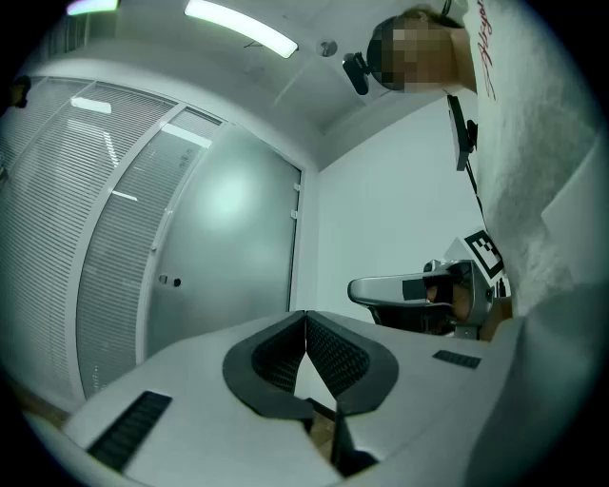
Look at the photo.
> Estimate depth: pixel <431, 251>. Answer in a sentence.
The range from the camera to pixel <431, 251> is 0.637 m.
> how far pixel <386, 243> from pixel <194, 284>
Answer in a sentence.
distance from pixel <386, 243> to pixel <194, 284> is roughly 1.171 m
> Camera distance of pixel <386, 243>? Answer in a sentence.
The distance from the camera to pixel <386, 243> comes out to 0.859 m.
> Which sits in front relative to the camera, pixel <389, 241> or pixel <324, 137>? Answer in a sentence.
Of pixel <389, 241> and pixel <324, 137>, the one in front from the camera's view is pixel <389, 241>.
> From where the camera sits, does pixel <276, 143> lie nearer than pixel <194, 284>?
no
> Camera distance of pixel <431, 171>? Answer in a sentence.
Seen from the camera, pixel <431, 171> lies at a depth of 0.707 m.
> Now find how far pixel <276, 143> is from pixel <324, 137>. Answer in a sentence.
Measured in 3D, the distance from pixel <324, 137> to pixel <276, 143> is 1.305 m.
